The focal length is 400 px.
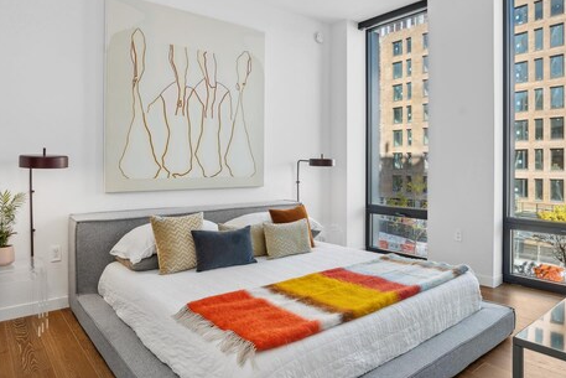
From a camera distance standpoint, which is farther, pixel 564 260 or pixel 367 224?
pixel 367 224

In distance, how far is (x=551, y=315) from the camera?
112 centimetres

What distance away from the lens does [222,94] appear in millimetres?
4088

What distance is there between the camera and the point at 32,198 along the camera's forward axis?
3147mm

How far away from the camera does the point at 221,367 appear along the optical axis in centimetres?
172

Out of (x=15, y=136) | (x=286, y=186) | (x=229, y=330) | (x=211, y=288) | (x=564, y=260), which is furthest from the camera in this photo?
(x=286, y=186)

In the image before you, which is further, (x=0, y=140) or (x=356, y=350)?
(x=0, y=140)

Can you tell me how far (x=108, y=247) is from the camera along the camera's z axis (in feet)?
10.6

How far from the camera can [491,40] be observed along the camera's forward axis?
12.1 feet

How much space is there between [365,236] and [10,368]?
3.99 metres

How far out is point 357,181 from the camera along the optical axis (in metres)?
5.16

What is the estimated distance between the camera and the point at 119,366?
2.22m

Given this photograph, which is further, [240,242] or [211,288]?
[240,242]

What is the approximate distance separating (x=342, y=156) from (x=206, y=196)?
6.09ft

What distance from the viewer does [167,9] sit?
3681mm

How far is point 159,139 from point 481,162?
308 centimetres

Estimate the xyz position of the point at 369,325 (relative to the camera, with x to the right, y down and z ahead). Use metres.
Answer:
(0.44, 0.68, 2.05)

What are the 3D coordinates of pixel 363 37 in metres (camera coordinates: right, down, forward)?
(1.06, -1.99, 5.15)

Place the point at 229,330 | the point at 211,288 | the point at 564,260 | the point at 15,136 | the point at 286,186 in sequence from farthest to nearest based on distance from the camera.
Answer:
the point at 286,186, the point at 564,260, the point at 15,136, the point at 211,288, the point at 229,330

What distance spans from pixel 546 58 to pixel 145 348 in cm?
407

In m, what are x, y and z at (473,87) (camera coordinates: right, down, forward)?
(1.88, -1.00, 3.85)

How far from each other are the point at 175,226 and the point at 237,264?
556 mm

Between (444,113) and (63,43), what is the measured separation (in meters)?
3.60
